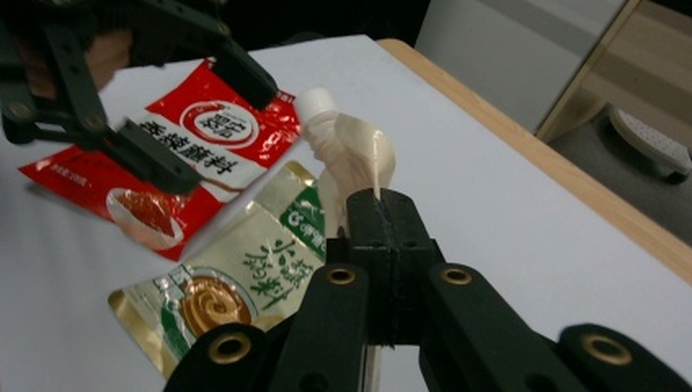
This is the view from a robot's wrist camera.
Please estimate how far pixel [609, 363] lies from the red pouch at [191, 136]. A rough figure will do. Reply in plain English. From pixel [609, 363] to the red pouch at [191, 136] it is 365 mm.
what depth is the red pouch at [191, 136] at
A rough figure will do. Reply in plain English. The range from the camera to the red pouch at [191, 136] is 351 mm.
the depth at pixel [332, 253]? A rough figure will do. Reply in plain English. Pixel [332, 253] sits 89 mm from the camera.
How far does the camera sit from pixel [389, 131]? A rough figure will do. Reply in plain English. Judging by eye, pixel [389, 131] is 419 mm from the camera.
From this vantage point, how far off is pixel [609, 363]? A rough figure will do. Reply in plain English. The scene depth at pixel [609, 363] is 51 mm.
